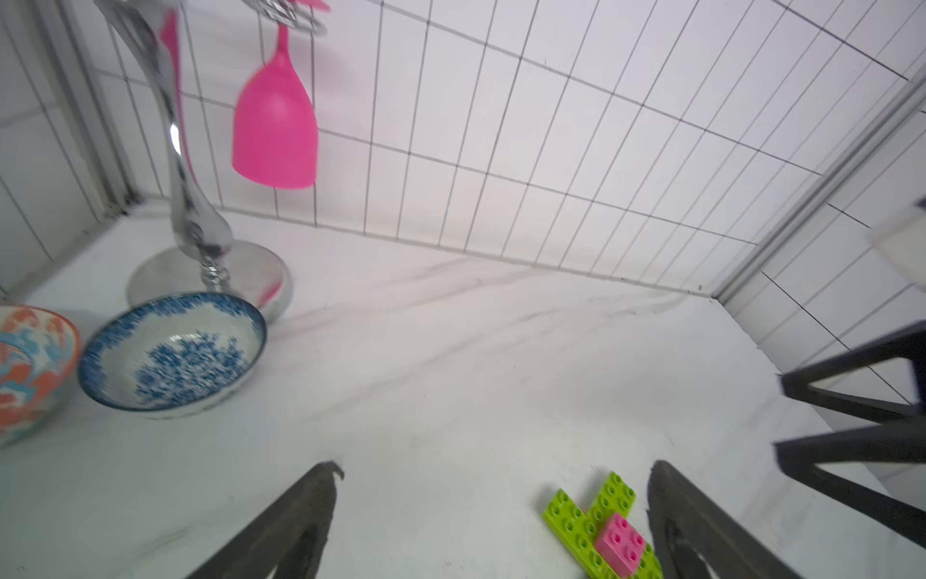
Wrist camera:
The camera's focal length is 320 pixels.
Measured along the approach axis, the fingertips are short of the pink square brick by 98 mm.
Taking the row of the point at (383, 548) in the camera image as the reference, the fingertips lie above it.
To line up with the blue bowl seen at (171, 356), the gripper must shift left.
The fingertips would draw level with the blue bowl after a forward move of 183 mm.
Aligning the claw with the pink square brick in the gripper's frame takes 126 mm right and 227 mm down.
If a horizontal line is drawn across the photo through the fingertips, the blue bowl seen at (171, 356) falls above it.
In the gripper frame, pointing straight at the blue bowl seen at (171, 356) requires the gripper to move down.
